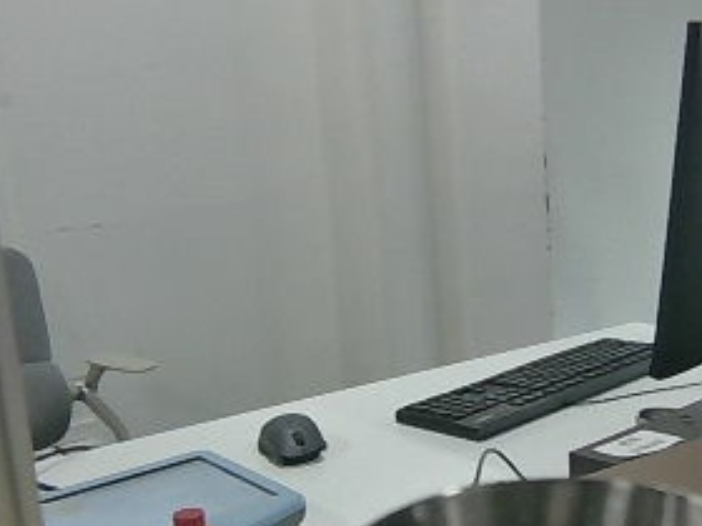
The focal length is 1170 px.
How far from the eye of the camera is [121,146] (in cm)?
270.4

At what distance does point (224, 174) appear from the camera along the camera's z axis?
2.847 meters

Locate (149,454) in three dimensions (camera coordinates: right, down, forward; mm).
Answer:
(-233, 223, 1368)

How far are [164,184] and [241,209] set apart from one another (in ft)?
0.677

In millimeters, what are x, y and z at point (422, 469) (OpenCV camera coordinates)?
(77, 224, 1250)

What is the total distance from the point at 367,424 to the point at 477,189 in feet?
4.219

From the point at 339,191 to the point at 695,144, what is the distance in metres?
2.030

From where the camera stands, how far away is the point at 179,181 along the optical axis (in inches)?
109.70

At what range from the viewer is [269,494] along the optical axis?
1124 millimetres

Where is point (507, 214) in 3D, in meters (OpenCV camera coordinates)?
(0.347, -0.109, 2.577)

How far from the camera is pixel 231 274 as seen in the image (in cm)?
287.9

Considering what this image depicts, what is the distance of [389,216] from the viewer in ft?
9.266

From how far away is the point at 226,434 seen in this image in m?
1.431

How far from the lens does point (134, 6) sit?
8.841 ft

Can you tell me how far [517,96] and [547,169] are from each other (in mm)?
170

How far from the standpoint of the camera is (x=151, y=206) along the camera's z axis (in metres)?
2.757

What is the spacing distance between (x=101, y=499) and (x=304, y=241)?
6.066 ft
